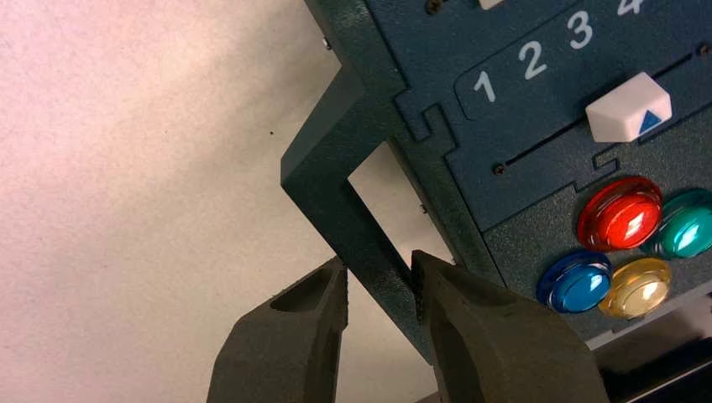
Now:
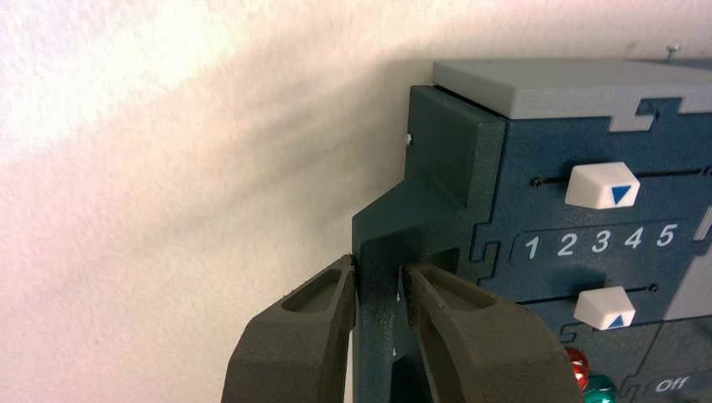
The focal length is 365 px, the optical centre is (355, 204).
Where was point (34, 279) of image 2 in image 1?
out of view
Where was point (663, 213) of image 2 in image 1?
out of view
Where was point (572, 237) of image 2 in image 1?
moved
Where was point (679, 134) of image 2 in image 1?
out of view
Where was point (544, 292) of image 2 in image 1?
moved
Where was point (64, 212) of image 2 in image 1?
out of view
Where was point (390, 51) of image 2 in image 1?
out of view
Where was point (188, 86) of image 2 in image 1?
out of view
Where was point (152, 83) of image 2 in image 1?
out of view
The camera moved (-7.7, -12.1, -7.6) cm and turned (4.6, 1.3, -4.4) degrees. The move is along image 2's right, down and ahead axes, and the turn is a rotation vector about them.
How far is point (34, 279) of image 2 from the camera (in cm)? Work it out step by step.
Same point in image 1: out of view, so can't triangulate
Estimated depth ≈ 20.4 cm
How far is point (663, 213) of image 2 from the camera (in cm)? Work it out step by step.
Same point in image 1: out of view, so can't triangulate
Estimated depth ≈ 13.9 cm
